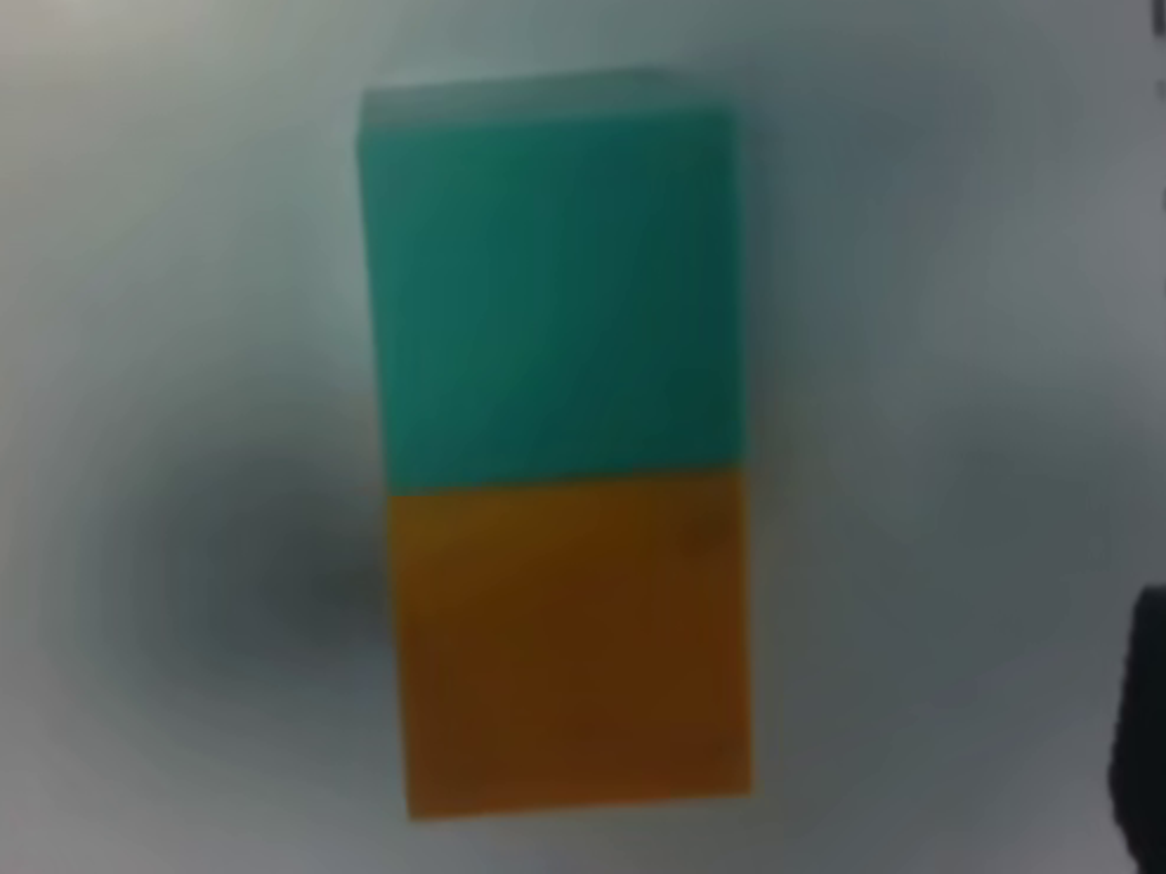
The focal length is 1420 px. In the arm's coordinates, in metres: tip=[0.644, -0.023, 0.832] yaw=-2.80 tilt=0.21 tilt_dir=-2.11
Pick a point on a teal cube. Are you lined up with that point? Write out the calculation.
Teal cube: pixel (553, 218)
Going straight down, the gripper lands at: (456, 497)
Error right in the image: about 0.011 m
Error up in the image: about 0.031 m
Image right, in the arm's axes = (cos(yaw), sin(yaw)) = (cos(-2.80), sin(-2.80)) = (-0.942, -0.335)
Image up, in the arm's axes = (-sin(yaw), cos(yaw)) = (0.335, -0.942)
Move = error right * image right + error up * image up = 0.011 * (-0.942, -0.335) + 0.031 * (0.335, -0.942) = (0.000, -0.033) m
New position = tip + move = (0.644, -0.023) + (0.000, -0.033) = (0.644, -0.056) m
Length of the move = sqrt(0.000^2 + (-0.033)^2) = 0.033 m
Lined up (within 0.02 m)? 0.033 >= 0.02, so no
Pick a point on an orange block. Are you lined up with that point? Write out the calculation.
Orange block: pixel (572, 631)
Going straight down, the gripper lands at: (456, 497)
Error right in the image: about 0.013 m
Error up in the image: about -0.017 m
Image right, in the arm's axes = (cos(yaw), sin(yaw)) = (cos(-2.80), sin(-2.80)) = (-0.942, -0.335)
Image up, in the arm's axes = (-sin(yaw), cos(yaw)) = (0.335, -0.942)
Move = error right * image right + error up * image up = 0.013 * (-0.942, -0.335) + (-0.017) * (0.335, -0.942) = (-0.018, 0.012) m
New position = tip + move = (0.644, -0.023) + (-0.018, 0.012) = (0.626, -0.011) m
Length of the move = sqrt((-0.018)^2 + 0.012^2) = 0.022 m
Lined up (within 0.02 m)? 0.022 >= 0.02, so no
